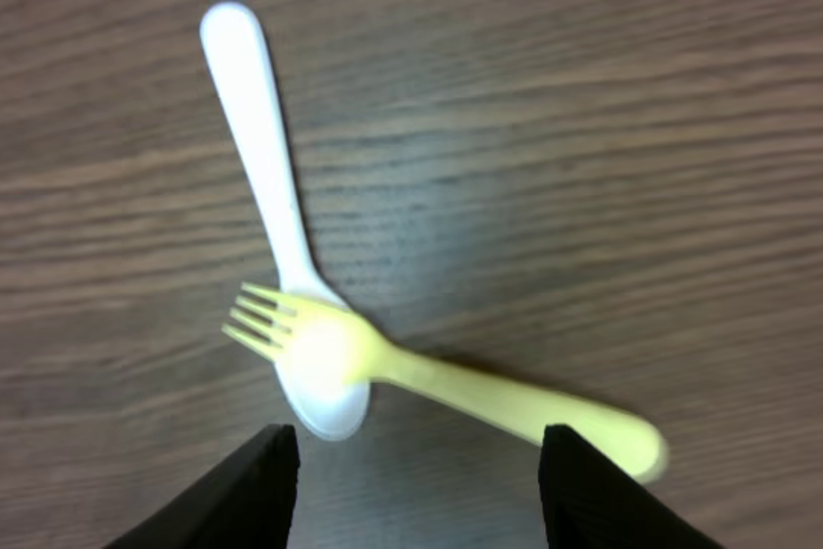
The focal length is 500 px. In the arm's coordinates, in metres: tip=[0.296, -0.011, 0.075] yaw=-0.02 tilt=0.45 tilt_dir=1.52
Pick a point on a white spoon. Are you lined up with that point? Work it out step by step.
White spoon: at (328, 406)
Going straight down, the gripper lands at: (407, 377)
Gap right in the image: about -0.027 m
Gap up in the image: about -0.011 m
Image right, in the arm's axes = (cos(yaw), sin(yaw)) = (cos(-0.02), sin(-0.02)) = (1.000, -0.020)
Image up, in the arm's axes = (-sin(yaw), cos(yaw)) = (0.020, 1.000)
Move = gap right * image right + gap up * image up = -0.027 * (1.000, -0.020) + (-0.011) * (0.020, 1.000) = (-0.027, -0.010) m
Goal = tip + move = (0.296, -0.011) + (-0.027, -0.010) = (0.269, -0.021) m
Distance to move = sqrt((-0.027)^2 + (-0.010)^2) = 0.029 m
Lined up (within 0.02 m)? 0.029 >= 0.02, so no
